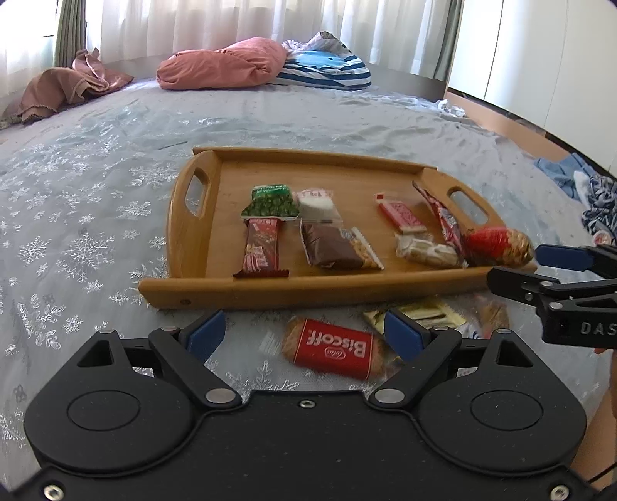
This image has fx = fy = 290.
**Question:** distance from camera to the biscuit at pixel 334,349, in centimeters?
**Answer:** 16.9cm

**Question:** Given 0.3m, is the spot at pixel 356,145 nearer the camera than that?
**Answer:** no

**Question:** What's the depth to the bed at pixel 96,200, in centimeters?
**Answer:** 26.0cm

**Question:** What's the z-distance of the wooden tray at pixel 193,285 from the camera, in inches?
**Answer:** 6.8in

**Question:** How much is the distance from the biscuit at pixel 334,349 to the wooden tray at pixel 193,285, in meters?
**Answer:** 0.097m

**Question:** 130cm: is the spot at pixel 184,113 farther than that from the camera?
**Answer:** no

